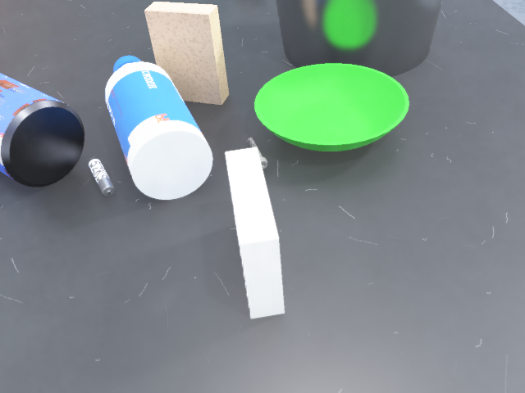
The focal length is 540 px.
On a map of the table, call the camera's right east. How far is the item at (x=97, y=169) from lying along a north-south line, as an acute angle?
25 degrees
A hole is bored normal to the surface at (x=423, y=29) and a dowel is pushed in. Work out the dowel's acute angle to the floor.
6 degrees
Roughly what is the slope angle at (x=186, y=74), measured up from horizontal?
90 degrees
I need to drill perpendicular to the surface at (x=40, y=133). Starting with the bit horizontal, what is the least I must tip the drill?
0 degrees
